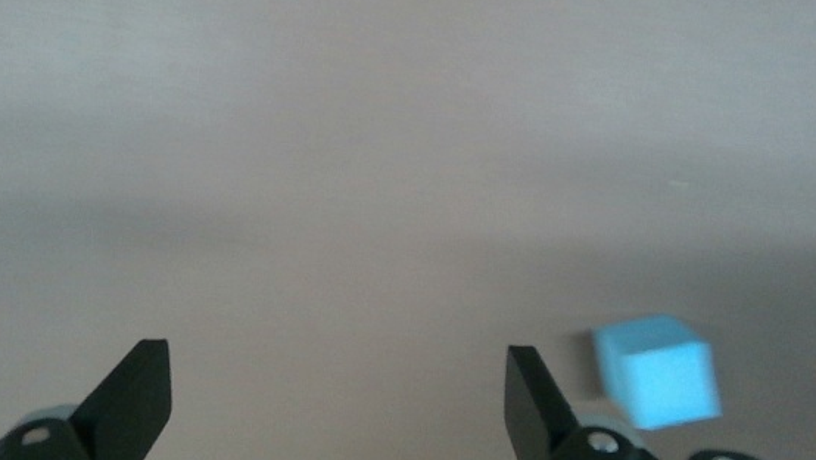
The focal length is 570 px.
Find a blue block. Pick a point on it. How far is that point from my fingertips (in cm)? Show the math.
Where the fingertips would meet: at (338, 377), depth ≈ 16.4 cm
Blue block: at (656, 364), depth ≈ 43.1 cm
Forward = object depth - fingertip depth = 43.1 - 16.4 = 26.7 cm
Right of the fingertips ≈ 22.5 cm
Down from the fingertips ≈ 9.3 cm
Total distance = √(forward² + right² + down²) = √(26.7² + 22.5² + 9.3²) = 36.1 cm
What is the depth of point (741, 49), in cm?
45.8
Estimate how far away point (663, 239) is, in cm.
47.2
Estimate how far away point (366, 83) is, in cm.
46.6
